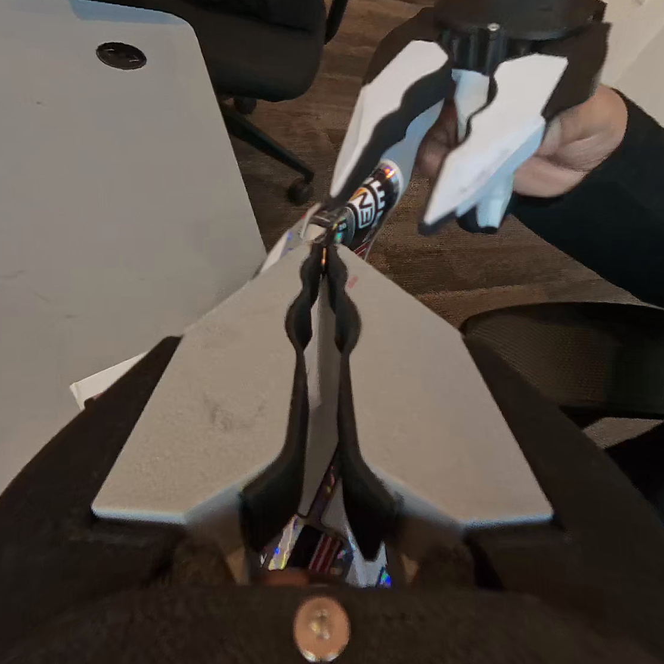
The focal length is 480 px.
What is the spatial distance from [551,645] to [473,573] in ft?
0.038

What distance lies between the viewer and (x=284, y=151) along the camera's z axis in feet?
3.964

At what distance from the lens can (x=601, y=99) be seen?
0.235 m

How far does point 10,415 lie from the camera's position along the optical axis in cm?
20.1

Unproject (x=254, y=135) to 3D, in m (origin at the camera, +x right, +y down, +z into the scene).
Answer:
(-0.194, -0.504, 1.162)

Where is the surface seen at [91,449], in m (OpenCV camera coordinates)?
(-0.037, 0.017, 0.075)

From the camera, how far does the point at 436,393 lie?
8.4 centimetres

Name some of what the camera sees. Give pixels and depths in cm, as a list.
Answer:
- black office chair (267, 0): 82.2 cm
- shiny sticker sheet (373, 195): 16.7 cm

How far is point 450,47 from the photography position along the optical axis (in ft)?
0.710

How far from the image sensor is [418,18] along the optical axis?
8.97 inches

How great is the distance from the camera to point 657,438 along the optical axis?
0.299 metres

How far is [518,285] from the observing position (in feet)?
4.689
